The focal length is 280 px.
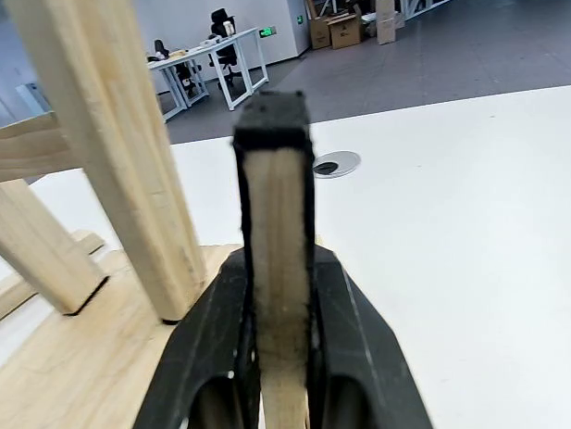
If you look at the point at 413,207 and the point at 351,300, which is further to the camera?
the point at 413,207

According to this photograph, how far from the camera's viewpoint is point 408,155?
288mm

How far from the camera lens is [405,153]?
29.2 centimetres

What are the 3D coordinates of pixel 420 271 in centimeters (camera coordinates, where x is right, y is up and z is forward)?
(8.9, -3.8, 18.4)

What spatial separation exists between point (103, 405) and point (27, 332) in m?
0.139

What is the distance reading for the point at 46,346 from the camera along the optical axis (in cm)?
19.8

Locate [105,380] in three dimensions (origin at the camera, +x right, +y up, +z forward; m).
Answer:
(-0.105, -0.097, 0.158)

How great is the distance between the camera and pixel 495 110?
12.03 inches

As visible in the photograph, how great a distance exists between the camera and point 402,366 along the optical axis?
0.054 metres

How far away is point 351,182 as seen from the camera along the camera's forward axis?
0.280m

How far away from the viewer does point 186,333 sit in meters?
0.056

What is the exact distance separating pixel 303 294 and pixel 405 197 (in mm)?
207

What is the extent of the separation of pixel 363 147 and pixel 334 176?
0.191 ft

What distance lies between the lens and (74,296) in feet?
0.730

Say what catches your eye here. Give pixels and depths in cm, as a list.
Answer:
- short crossbar [275,224]: 5.8 cm

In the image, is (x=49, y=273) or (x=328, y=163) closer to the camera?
(x=49, y=273)

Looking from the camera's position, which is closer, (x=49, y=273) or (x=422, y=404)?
(x=422, y=404)
